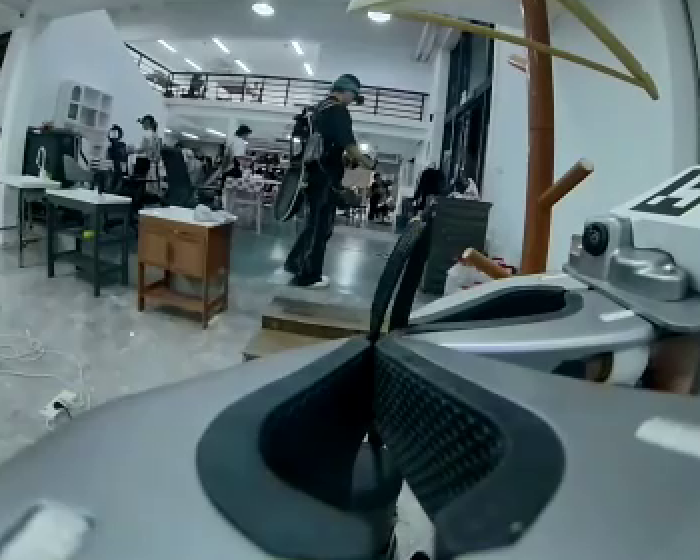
how much further is the spot at pixel x=385, y=219 than the spot at pixel x=527, y=227 from the cam
No need to be exact.
Around 17 feet, I think.

how much further is the spot at pixel x=373, y=267 than the spot at pixel x=523, y=121 from the cam
No need to be exact.
Around 4 feet, I think.

how much further is the spot at pixel x=173, y=261 than the spot at pixel x=605, y=177 from the cam
No need to be exact.
Around 2 feet, I think.

Depth reading at the spot at pixel x=179, y=109? No need to be exact.
Roughly 13 feet.

Distance of the spot at pixel x=173, y=261 relative to the spot at pixel x=605, y=177? No need to be exact.
Somewhere around 9 feet.

